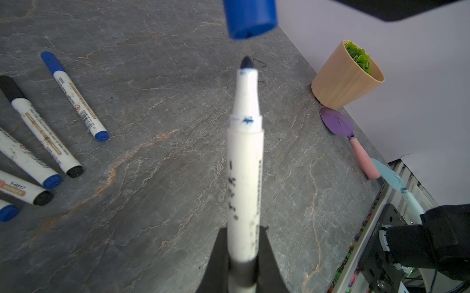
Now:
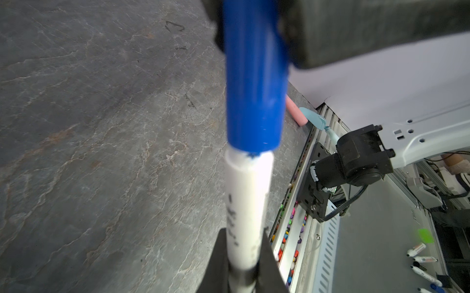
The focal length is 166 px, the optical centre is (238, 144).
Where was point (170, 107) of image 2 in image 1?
hidden
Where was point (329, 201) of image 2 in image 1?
[401, 283]
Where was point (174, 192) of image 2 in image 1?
hidden
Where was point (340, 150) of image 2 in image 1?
[429, 226]
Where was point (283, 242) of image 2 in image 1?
out of view
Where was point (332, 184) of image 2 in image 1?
[408, 263]
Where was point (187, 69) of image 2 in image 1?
[263, 100]
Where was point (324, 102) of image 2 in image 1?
[399, 159]
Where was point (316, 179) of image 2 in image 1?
[387, 249]
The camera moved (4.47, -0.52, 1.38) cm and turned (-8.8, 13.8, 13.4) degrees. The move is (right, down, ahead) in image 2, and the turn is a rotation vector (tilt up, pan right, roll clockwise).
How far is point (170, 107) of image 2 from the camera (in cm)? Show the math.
Same point in image 1: hidden, so can't triangulate
Depth ≈ 28.1 cm
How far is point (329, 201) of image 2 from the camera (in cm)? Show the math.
Same point in image 1: (401, 283)
Lens distortion: small, but non-square pixels can throw off triangulation
Depth ≈ 37.7 cm
